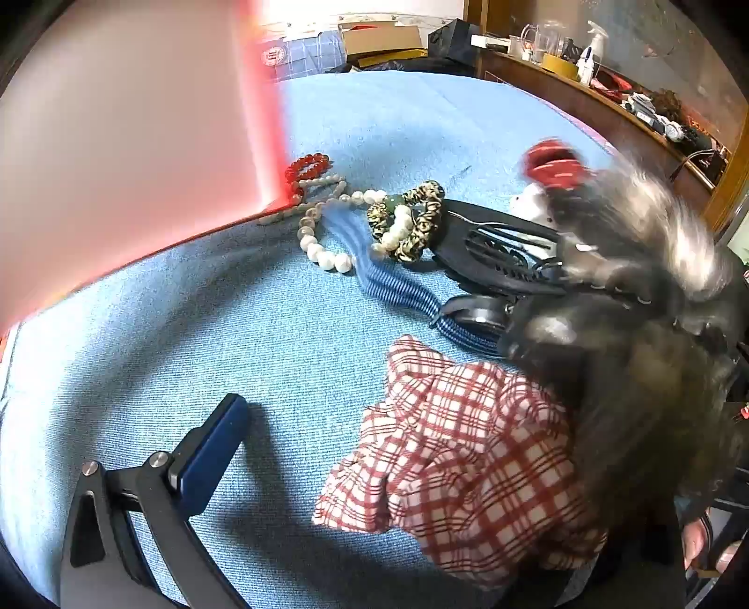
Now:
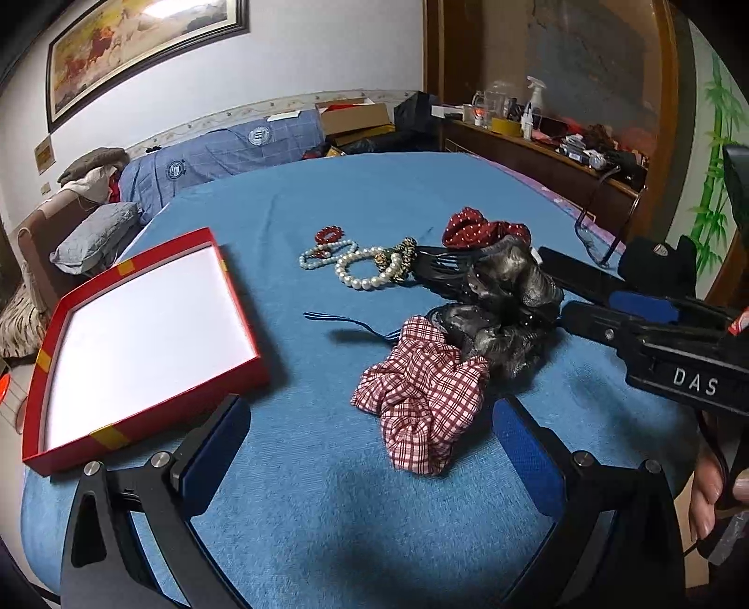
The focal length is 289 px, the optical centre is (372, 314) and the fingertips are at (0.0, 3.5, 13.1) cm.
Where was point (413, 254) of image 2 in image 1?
[436, 216]
